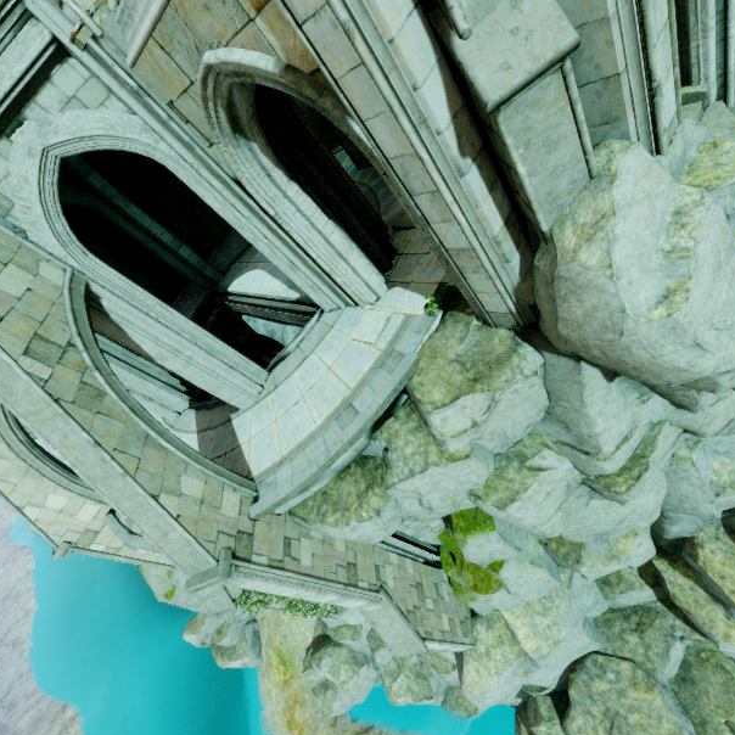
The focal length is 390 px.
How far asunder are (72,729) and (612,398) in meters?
44.2

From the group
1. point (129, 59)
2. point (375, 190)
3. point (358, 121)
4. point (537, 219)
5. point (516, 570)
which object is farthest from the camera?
point (375, 190)

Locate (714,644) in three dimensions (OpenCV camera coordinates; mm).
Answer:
(8553, 6812, 9840)

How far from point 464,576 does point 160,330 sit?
10067 millimetres

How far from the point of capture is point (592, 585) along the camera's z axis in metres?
12.1

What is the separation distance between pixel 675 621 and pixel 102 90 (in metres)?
17.9

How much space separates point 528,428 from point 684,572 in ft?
25.3

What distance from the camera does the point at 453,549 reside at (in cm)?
1186

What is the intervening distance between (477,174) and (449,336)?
10.1ft

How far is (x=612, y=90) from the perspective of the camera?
3.78m

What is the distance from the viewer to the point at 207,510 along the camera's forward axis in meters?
6.85

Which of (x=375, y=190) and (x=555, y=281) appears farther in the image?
(x=375, y=190)

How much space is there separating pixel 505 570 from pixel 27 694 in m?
48.6

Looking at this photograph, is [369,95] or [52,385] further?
[52,385]

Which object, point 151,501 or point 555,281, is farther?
point 151,501

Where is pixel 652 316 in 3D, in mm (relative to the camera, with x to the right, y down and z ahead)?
(2966, -528, 4080)

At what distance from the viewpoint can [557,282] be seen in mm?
4546

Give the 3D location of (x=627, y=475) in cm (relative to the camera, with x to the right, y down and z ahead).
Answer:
(437, 181, 665)

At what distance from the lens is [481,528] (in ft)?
31.1

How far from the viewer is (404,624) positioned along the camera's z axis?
994 cm

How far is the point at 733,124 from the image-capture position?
622cm

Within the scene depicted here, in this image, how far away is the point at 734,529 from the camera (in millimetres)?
9162

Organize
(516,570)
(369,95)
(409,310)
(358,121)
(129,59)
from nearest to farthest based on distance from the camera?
(369,95) < (358,121) < (129,59) < (409,310) < (516,570)
